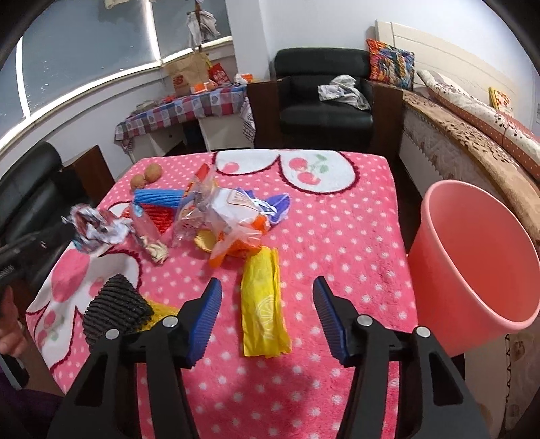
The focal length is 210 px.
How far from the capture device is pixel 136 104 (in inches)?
57.56

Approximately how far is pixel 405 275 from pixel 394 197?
124 mm

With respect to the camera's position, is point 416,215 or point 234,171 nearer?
point 234,171

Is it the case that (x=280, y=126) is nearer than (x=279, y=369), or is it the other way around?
(x=279, y=369)

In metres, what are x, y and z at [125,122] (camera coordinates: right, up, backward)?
(-1.227, 0.917, -1.288)

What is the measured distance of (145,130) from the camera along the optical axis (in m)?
1.327

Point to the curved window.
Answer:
(84,57)

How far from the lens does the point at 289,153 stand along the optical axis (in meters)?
0.324

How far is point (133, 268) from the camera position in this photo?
20.8 cm

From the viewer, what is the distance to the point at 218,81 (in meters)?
1.503

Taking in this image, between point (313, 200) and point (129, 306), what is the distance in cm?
23.2

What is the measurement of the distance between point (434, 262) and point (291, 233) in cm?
14.9

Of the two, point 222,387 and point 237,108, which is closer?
point 222,387

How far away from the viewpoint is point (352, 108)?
996mm

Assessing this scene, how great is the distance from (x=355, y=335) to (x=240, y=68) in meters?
1.958

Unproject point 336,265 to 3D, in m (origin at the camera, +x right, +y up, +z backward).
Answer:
(0.062, -0.033, -0.183)

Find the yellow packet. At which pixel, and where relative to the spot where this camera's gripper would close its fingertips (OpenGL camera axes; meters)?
(263, 304), offset (-0.005, -0.017, -0.012)

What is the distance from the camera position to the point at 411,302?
13.5cm

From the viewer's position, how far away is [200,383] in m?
0.119
